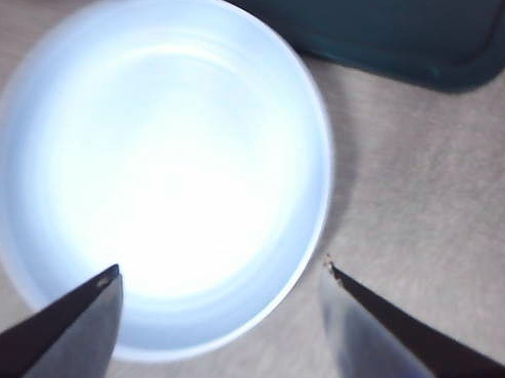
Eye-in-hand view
forward end effector travel left to the dark tray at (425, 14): 15.0cm.
sideways and up-down TCP shift to the dark tray: Right 10.4cm; up 6.9cm.
